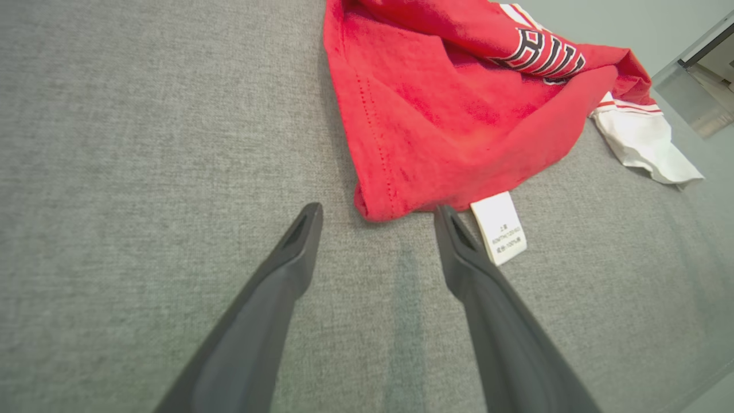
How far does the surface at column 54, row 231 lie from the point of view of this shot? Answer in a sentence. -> Looking through the camera, the surface at column 54, row 231 is about 84 mm away.
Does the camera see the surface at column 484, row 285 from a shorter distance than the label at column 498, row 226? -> yes
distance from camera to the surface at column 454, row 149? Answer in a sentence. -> The surface at column 454, row 149 appears at a camera distance of 127 mm.
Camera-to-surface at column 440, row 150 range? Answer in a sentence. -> The photo places the surface at column 440, row 150 at a depth of 124 mm.
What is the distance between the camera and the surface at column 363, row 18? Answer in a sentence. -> The estimated depth of the surface at column 363, row 18 from the camera is 165 mm.
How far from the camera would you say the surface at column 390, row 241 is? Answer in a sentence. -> From the viewpoint of this photo, the surface at column 390, row 241 is 120 mm away.
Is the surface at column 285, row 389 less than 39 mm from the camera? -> no
